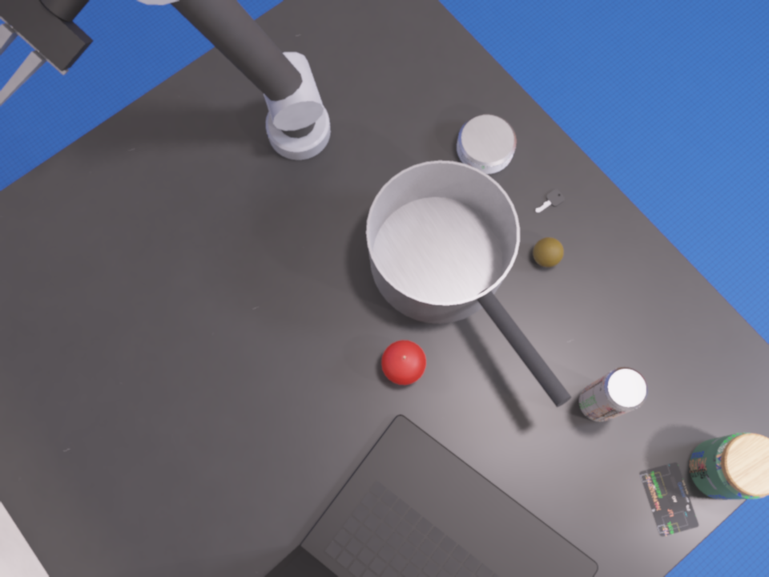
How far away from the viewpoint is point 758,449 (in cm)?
93.7

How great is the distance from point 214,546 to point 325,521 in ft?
0.491

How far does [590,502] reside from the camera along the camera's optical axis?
102.8 centimetres

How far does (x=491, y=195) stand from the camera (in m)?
1.064

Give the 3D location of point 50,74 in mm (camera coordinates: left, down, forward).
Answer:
(970, -623, 2251)

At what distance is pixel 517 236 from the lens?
1010mm

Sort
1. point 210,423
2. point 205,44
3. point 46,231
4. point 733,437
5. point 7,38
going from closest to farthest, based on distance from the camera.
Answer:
point 7,38 < point 733,437 < point 210,423 < point 46,231 < point 205,44

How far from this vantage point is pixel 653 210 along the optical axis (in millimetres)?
2137

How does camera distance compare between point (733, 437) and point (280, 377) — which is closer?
point (733, 437)

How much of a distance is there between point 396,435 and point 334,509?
0.125 m

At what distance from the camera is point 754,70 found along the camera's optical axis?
225.7 cm

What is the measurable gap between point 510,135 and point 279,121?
34.0 centimetres

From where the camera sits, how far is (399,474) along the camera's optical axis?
1.026 metres

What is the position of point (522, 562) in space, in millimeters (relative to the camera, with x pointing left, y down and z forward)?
(-178, 352, 996)

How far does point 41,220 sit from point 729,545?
1.710 meters

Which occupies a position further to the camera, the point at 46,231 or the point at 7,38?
the point at 46,231

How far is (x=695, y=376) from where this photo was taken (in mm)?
1074

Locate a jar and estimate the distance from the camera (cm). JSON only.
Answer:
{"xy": [732, 466], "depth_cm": 93.2}
